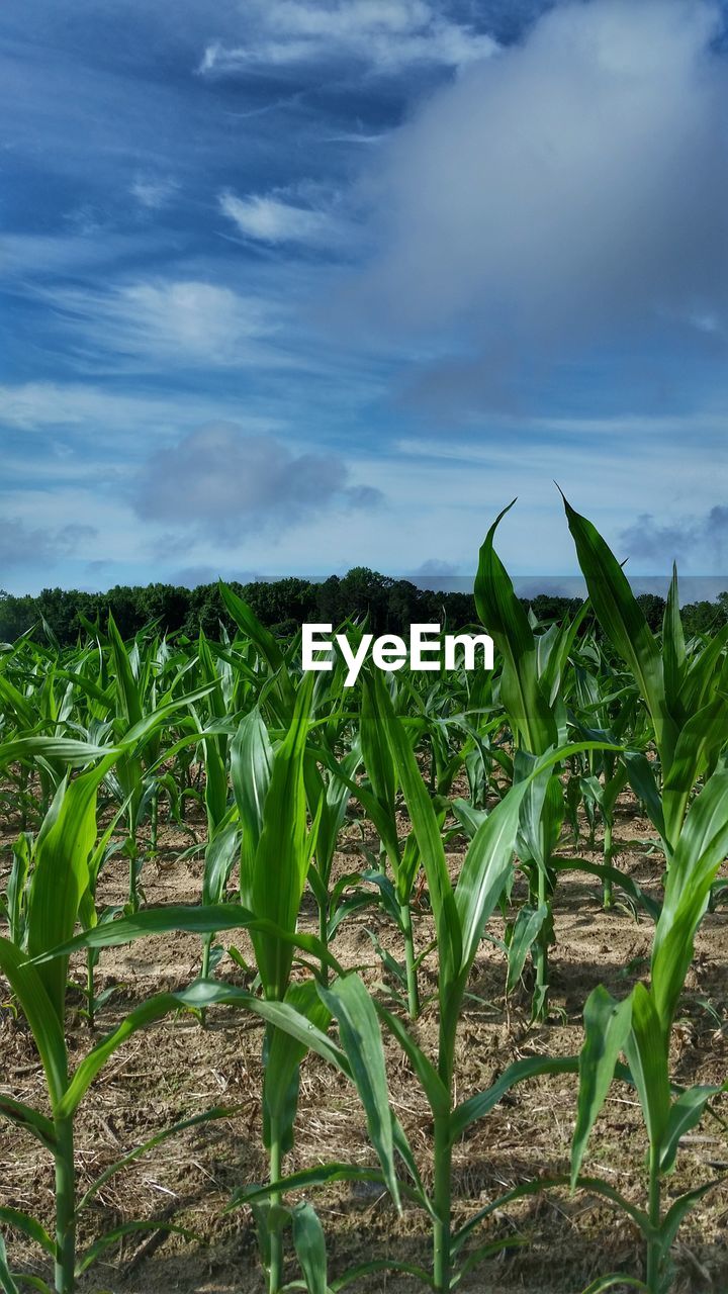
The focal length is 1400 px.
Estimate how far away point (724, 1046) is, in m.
2.027
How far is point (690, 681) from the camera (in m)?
1.884
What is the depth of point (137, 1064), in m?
2.009
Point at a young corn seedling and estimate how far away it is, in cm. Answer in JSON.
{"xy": [530, 736], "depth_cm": 203.6}
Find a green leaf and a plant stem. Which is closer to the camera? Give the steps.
Green leaf: pixel (280, 853), depth ≈ 151.4 cm
Plant stem: pixel (542, 952), depth ≈ 209.7 cm
Comparison: 151.4 < 209.7
Closer: green leaf
